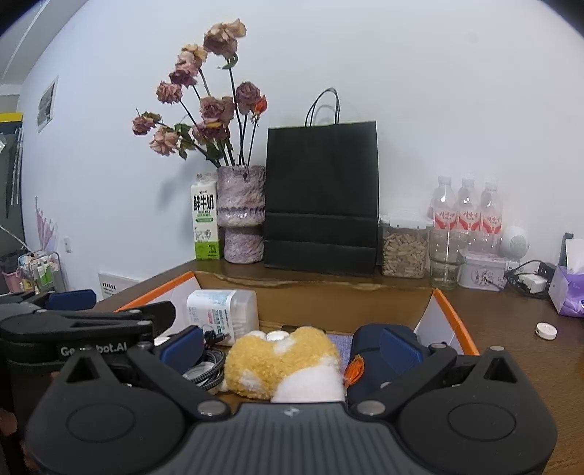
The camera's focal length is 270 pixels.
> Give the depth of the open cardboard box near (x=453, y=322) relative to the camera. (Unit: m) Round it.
0.22 m
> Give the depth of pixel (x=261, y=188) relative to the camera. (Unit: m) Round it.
0.63 m
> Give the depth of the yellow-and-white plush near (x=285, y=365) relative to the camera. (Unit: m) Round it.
0.20 m
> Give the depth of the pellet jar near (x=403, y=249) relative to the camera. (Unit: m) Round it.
0.54 m
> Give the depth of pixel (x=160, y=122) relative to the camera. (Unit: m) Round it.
0.61 m
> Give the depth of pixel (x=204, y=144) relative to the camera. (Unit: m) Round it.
0.64 m
